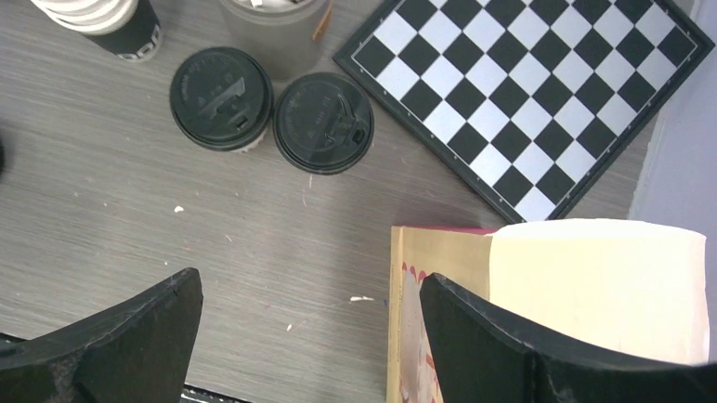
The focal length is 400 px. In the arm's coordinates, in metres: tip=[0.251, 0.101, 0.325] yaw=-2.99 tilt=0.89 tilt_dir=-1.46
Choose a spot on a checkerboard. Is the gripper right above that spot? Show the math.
Checkerboard: pixel (524, 83)
Going straight down, the gripper lands at: (302, 248)
Gap right in the image ≈ 0.252 m
Gap up in the image ≈ 0.186 m
Image right, in the arm's axes = (cos(yaw), sin(yaw)) = (cos(-2.99), sin(-2.99)) = (-0.989, -0.151)
Image up, in the arm's axes = (-sin(yaw), cos(yaw)) = (0.151, -0.989)
Move = gap right × image right + gap up × image up = 0.252 × (-0.989, -0.151) + 0.186 × (0.151, -0.989) = (-0.221, -0.222) m
Goal = tip + move = (0.251, 0.101) + (-0.221, -0.222) = (0.030, -0.121) m
Length of the move = √((-0.221)² + (-0.222)²) = 0.313 m
Lined up (within 0.02 m)? 0.313 ≥ 0.02, so no
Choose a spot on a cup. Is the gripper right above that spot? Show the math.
Cup: pixel (116, 23)
Going straight down, the gripper lands at: (302, 248)
Gap right in the image ≈ -0.166 m
Gap up in the image ≈ 0.203 m
Image right, in the arm's axes = (cos(yaw), sin(yaw)) = (cos(-2.99), sin(-2.99)) = (-0.989, -0.151)
Image up, in the arm's axes = (-sin(yaw), cos(yaw)) = (0.151, -0.989)
Move = gap right × image right + gap up × image up = -0.166 × (-0.989, -0.151) + 0.203 × (0.151, -0.989) = (0.195, -0.176) m
Goal = tip + move = (0.251, 0.101) + (0.195, -0.176) = (0.446, -0.075) m
Length of the move = √(0.195² + (-0.176)²) = 0.263 m
Lined up (within 0.02 m)? 0.263 ≥ 0.02, so no
